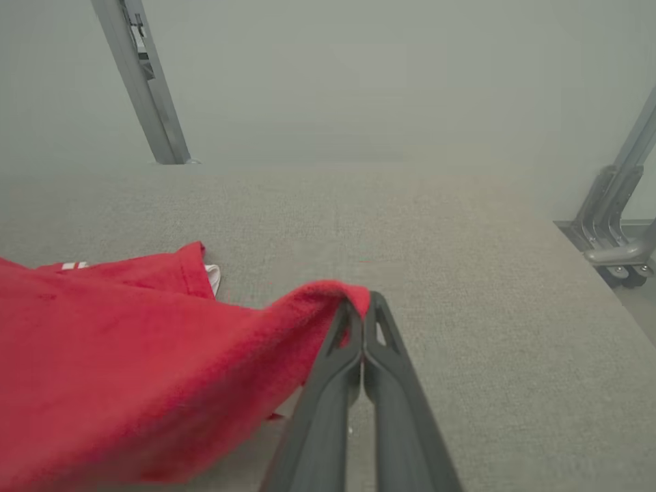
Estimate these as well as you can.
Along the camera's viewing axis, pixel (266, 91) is 66.6 cm out.
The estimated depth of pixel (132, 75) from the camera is 65.4 cm.
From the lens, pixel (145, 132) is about 71.6 cm away.
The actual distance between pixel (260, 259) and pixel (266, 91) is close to 48.2 cm.
